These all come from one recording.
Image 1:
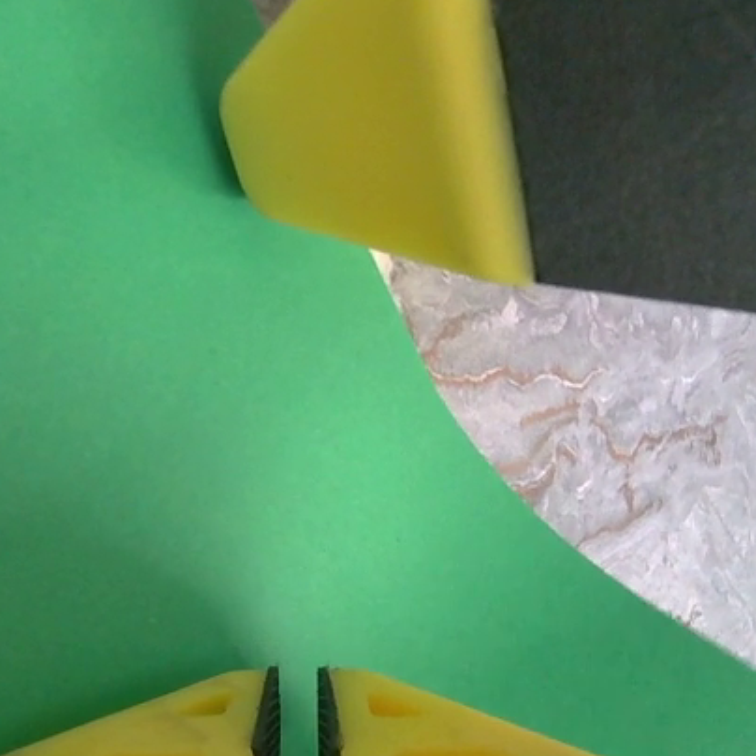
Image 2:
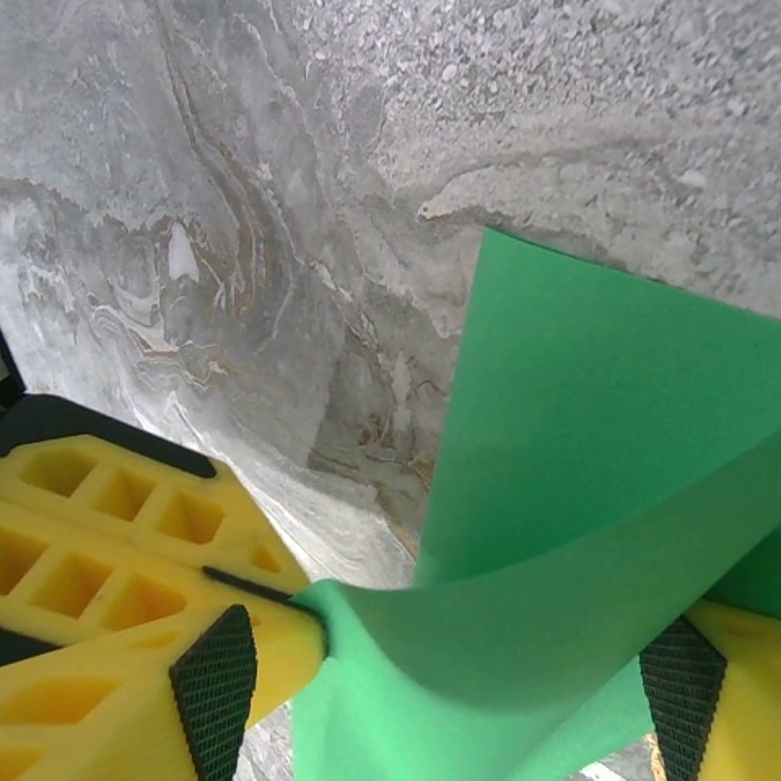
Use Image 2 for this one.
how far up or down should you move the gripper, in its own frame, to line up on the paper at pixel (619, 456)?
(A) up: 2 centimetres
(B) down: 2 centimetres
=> A
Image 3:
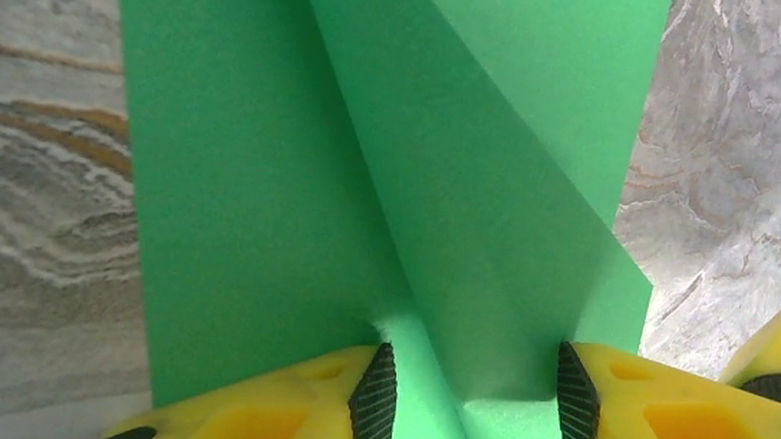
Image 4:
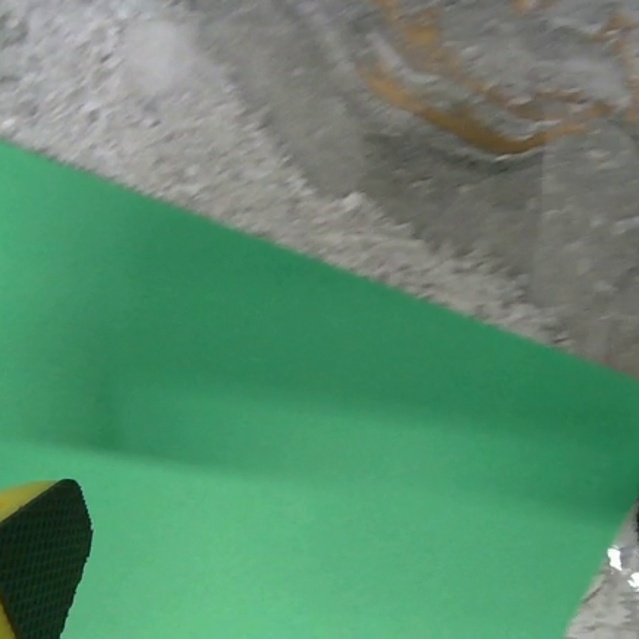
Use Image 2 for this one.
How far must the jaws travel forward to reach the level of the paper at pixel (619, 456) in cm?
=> 1 centimetre.
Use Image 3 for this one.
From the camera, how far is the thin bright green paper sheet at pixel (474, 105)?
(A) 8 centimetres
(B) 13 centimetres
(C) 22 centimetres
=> A
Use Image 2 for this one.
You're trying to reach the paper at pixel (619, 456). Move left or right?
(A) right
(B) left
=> A
